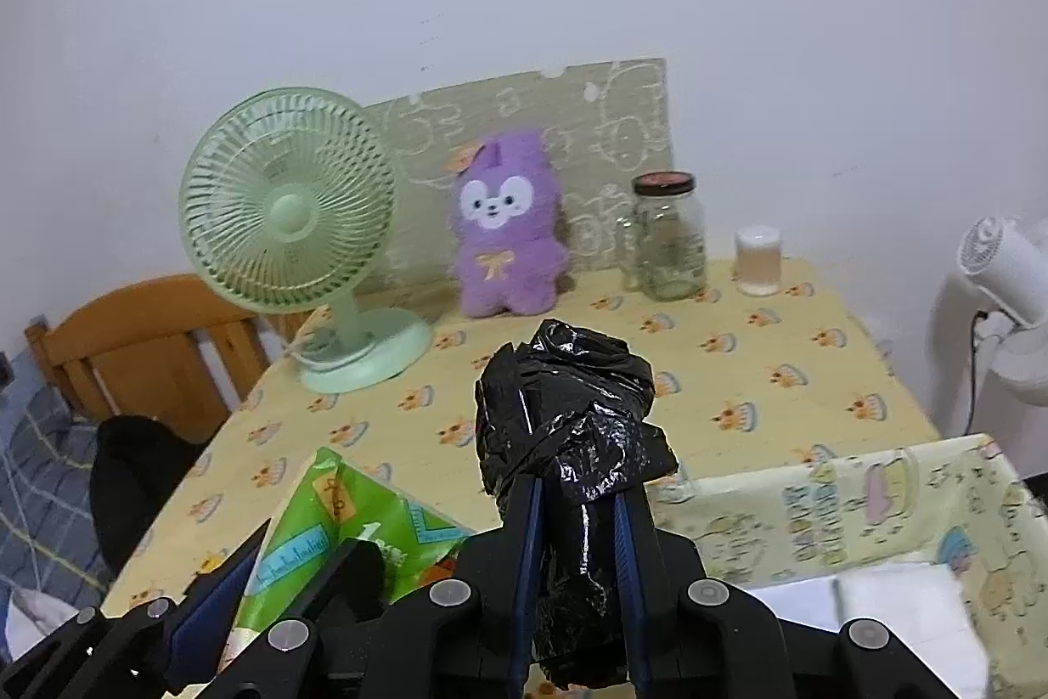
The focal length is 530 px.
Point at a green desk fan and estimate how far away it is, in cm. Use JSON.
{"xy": [290, 187], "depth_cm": 38.3}
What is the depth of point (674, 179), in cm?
54.7
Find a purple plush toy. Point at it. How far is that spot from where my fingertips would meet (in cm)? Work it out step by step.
Where the fingertips would meet: at (580, 506), depth ≈ 12.9 cm
Purple plush toy: at (511, 256), depth ≈ 58.5 cm
Ahead = object depth - fingertip depth = 58.5 - 12.9 = 45.6 cm
Right of the fingertips ≈ -7.4 cm
Down from the fingertips ≈ -15.7 cm
Straight-line distance = sqrt(ahead^2 + right^2 + down^2) = sqrt(45.6^2 + (-7.4)^2 + (-15.7)^2) = 48.8 cm
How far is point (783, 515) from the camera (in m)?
0.226
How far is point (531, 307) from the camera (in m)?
0.612
